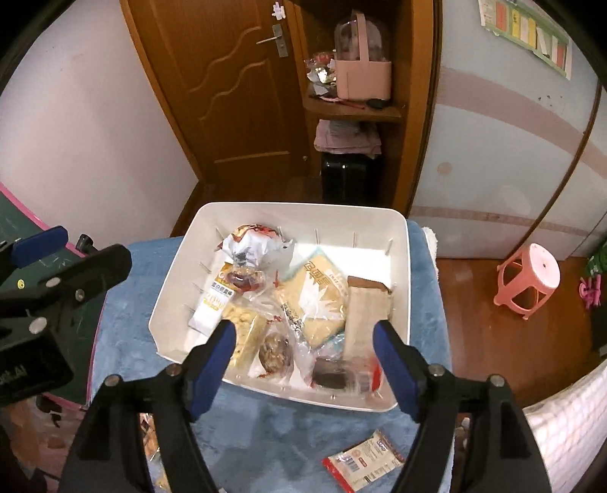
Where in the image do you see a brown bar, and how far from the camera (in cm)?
[366,307], 27.4 cm

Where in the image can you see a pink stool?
(529, 279)

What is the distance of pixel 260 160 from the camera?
4.441ft

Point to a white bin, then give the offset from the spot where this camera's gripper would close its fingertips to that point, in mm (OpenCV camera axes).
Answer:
[402, 288], offset (112, -4, 120)

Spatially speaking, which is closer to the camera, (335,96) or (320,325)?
(320,325)

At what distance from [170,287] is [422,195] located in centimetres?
77.9

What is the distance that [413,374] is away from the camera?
0.233ft

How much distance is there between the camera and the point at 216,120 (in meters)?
1.106

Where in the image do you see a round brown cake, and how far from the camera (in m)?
(276,353), 0.265 m

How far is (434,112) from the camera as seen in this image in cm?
44.3

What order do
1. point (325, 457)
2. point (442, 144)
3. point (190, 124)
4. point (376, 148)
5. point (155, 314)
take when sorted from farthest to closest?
point (190, 124) > point (376, 148) > point (442, 144) > point (155, 314) > point (325, 457)

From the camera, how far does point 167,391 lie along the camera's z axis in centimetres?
6.1

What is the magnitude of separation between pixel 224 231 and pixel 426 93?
0.554 m

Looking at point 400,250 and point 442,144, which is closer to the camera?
point 400,250

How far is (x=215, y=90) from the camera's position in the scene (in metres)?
0.933

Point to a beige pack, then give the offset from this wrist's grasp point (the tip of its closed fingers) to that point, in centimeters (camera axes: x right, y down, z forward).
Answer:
[323, 300], offset (2.3, 1.3, 16.0)

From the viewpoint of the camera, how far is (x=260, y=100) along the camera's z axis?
1.003 meters

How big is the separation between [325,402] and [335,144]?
0.889 metres

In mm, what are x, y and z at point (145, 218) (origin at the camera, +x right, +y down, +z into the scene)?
(-861, -228, 1036)

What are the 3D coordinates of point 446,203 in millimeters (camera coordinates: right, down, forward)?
(523, -210, 719)

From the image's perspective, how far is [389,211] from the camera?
0.282m

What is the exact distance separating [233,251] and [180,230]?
4.034 feet
